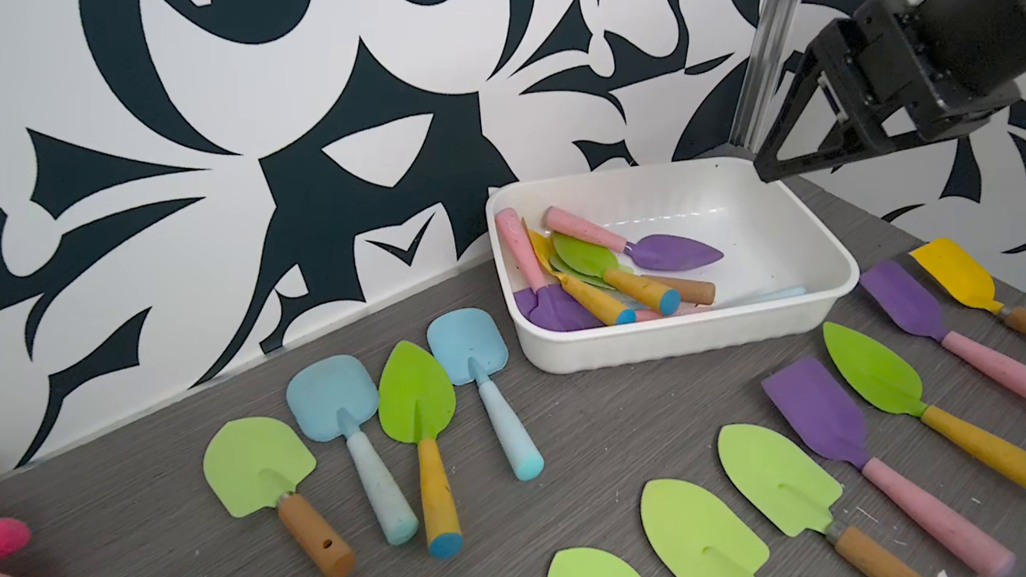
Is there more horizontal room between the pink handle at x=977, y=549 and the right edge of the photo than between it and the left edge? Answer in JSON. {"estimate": "no"}
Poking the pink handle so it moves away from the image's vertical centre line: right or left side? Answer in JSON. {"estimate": "left"}
